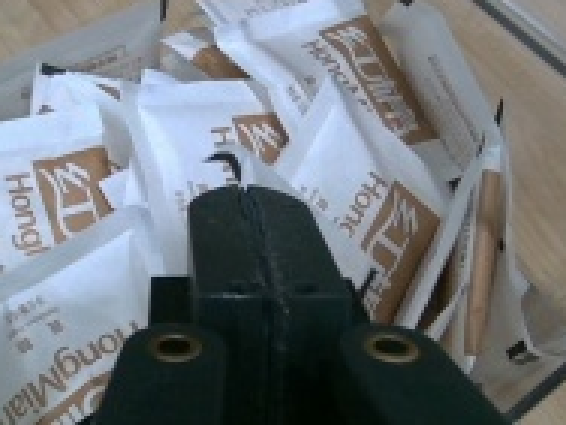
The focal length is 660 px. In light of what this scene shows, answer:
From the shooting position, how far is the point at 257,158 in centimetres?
16.4

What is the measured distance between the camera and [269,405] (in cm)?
8.3

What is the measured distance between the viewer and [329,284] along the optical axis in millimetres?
86

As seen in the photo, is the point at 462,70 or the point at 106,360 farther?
the point at 462,70

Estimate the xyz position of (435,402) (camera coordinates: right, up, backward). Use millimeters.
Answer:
(14, -18, -66)

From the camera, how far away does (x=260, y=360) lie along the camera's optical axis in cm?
8.2

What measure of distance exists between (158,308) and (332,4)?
0.135 metres

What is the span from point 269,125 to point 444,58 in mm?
46

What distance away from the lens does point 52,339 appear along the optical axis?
13.2 cm

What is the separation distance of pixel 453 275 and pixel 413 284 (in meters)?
0.013

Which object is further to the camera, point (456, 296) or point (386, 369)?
point (456, 296)

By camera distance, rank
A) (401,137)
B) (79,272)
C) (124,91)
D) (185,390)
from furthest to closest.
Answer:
(401,137) → (124,91) → (79,272) → (185,390)

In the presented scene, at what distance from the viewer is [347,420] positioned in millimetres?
71

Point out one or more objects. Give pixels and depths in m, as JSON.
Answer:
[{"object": "packets", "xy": [4, 191], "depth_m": 0.149}]

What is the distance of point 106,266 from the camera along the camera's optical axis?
0.134 metres

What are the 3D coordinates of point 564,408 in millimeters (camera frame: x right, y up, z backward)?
(81, -57, -208)

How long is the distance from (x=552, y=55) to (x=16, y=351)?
116 millimetres

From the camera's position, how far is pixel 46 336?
0.430 ft
